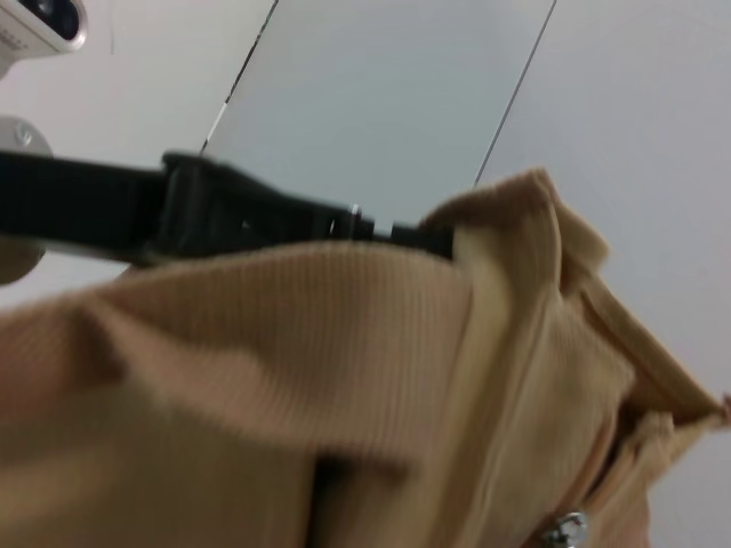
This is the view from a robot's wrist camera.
less depth (the surface at (433, 25) vs the surface at (675, 148)): the surface at (675, 148)
depth order the surface at (25, 91) vs the surface at (705, 106) - farther: the surface at (25, 91)
3D distance between the surface at (540, 54) and the surface at (433, 25): 15 centimeters
straight-line distance the surface at (705, 106) to the surface at (25, 91): 70 centimeters
